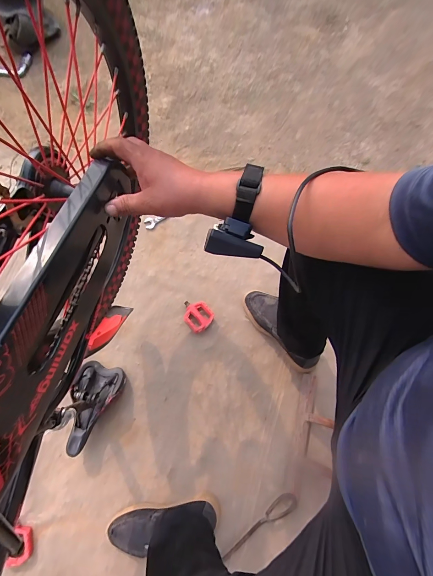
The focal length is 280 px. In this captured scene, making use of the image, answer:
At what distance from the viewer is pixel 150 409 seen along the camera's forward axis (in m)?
0.705

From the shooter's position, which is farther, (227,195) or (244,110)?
(244,110)

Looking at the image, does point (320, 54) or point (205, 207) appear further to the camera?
point (320, 54)

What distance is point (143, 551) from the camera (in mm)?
573

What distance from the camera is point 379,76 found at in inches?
40.13

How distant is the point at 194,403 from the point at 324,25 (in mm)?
1318

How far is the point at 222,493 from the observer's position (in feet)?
2.140

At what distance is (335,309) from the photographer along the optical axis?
18.57 inches

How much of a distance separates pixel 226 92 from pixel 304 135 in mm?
338

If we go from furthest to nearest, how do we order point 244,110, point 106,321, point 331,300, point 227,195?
1. point 244,110
2. point 106,321
3. point 331,300
4. point 227,195

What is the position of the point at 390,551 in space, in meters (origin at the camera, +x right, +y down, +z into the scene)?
(0.152, 0.233, 0.232)

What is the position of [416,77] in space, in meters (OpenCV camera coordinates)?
(0.646, -0.679, 1.036)

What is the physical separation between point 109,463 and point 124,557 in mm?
218

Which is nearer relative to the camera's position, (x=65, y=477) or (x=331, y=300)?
(x=331, y=300)

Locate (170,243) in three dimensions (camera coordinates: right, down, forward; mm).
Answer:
(-153, -135, 894)

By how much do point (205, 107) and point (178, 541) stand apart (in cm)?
126.6

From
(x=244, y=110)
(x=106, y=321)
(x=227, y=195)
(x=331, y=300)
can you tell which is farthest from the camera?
(x=244, y=110)

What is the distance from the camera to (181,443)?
2.275 ft

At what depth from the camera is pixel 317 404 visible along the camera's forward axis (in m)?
0.722

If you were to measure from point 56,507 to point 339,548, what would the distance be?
0.684 meters

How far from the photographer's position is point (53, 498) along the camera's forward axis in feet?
2.044

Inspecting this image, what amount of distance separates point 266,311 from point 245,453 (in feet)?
1.252

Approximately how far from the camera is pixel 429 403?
0.230 metres
